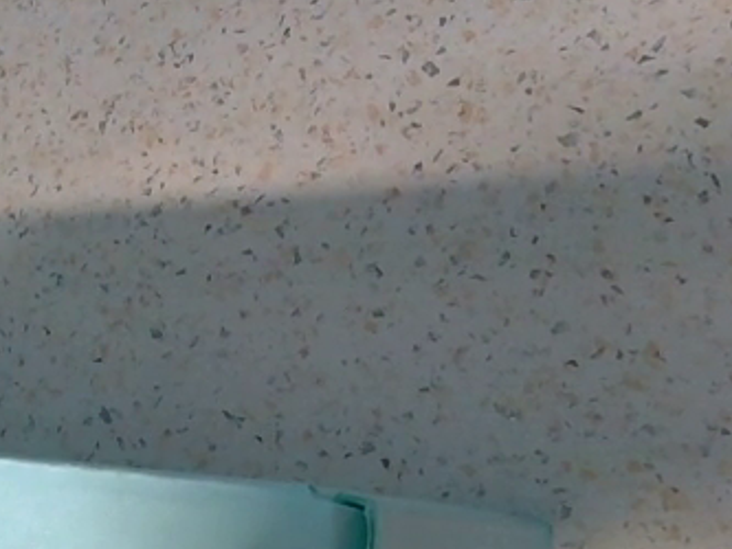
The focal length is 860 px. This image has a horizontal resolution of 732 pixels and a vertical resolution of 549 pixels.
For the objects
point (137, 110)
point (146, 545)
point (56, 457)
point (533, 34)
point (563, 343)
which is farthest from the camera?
point (137, 110)

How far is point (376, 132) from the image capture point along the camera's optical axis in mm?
218

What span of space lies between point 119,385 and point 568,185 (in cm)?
12.6

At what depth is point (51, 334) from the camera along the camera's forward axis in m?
0.24

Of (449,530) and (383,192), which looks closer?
(449,530)

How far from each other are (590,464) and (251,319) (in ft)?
0.29

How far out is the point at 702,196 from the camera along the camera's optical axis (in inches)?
7.28

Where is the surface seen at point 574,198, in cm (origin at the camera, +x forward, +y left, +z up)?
(19.5, -4.6, 1.6)

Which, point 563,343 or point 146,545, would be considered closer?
point 146,545

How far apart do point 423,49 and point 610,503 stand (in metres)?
0.12

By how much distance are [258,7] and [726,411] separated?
0.16 meters

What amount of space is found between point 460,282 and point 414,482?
0.153 ft

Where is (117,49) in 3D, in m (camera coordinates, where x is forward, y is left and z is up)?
(0.260, 0.075, 0.067)

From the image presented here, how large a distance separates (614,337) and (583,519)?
0.04 metres

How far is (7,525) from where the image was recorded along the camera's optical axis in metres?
0.10

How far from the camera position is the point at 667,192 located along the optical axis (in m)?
0.19

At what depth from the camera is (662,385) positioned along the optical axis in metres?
0.18

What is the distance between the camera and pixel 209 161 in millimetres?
236

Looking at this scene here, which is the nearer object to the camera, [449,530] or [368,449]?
[449,530]

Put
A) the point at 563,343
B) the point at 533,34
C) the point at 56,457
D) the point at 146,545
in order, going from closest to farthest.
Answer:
1. the point at 146,545
2. the point at 563,343
3. the point at 533,34
4. the point at 56,457

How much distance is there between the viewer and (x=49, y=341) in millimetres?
242

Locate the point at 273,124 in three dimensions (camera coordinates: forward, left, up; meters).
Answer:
(0.231, 0.025, 0.040)

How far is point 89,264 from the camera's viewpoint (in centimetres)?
24.4
